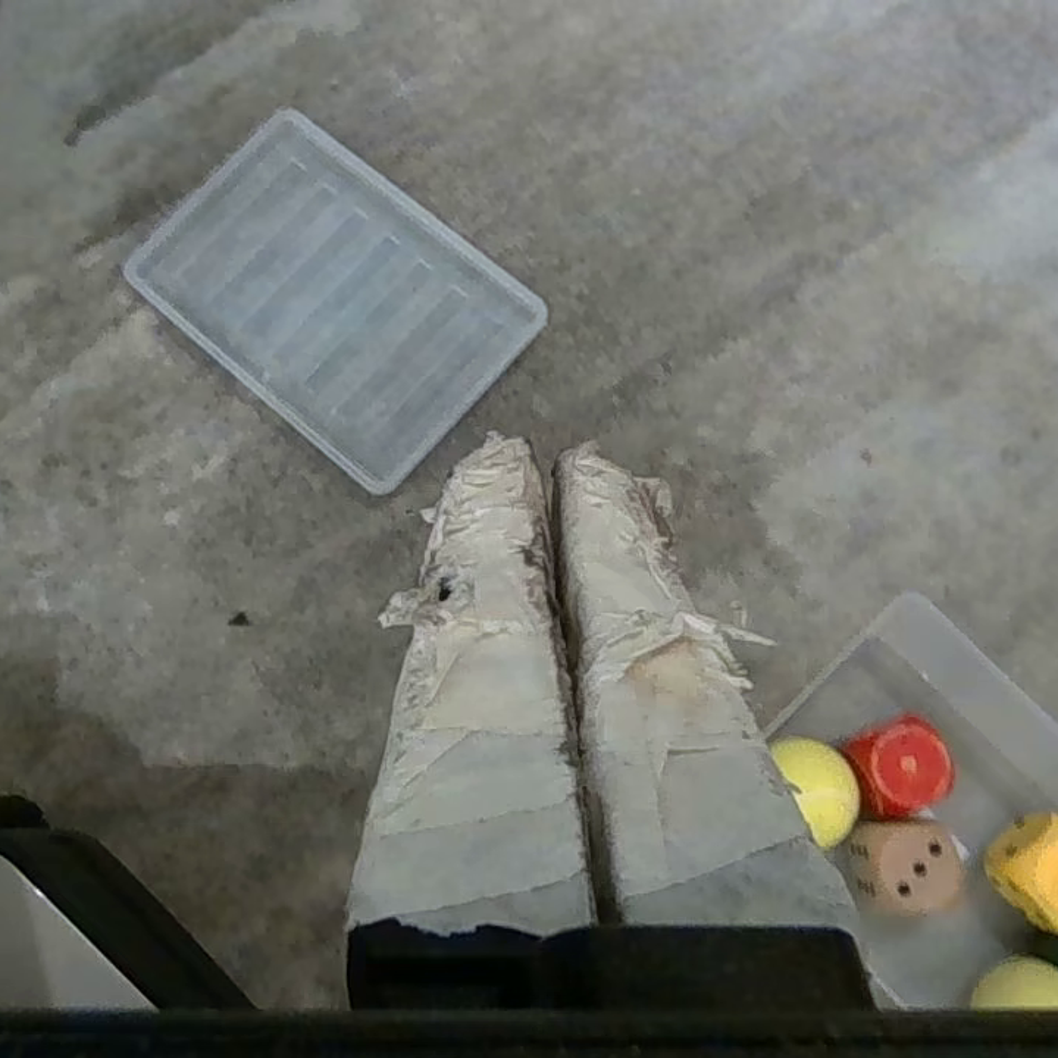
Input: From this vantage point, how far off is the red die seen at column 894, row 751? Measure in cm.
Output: 54.5 cm
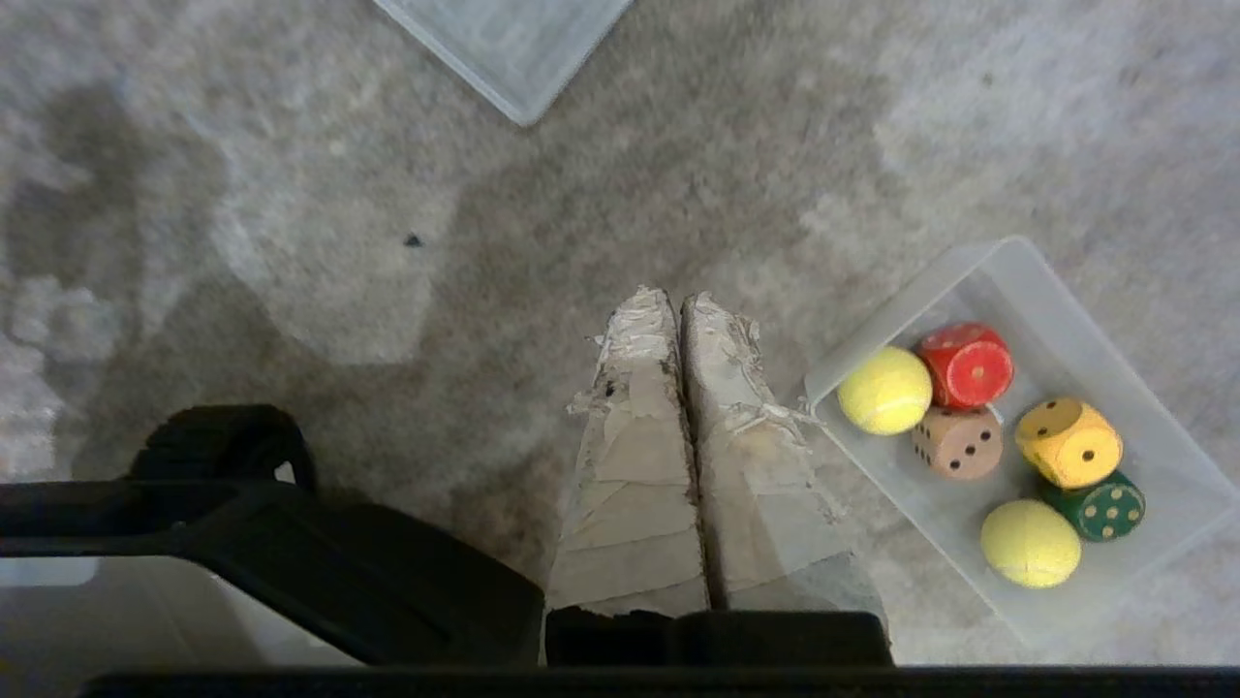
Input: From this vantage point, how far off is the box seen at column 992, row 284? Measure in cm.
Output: 46.0 cm
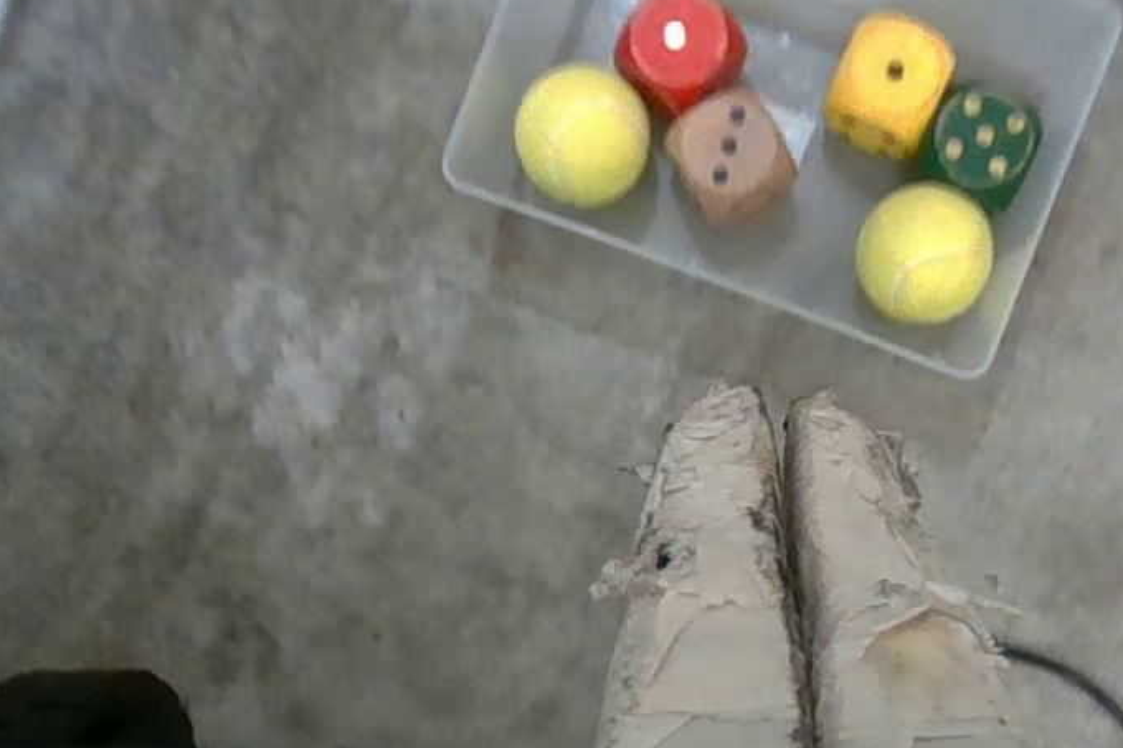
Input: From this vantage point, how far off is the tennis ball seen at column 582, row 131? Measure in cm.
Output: 48.7 cm
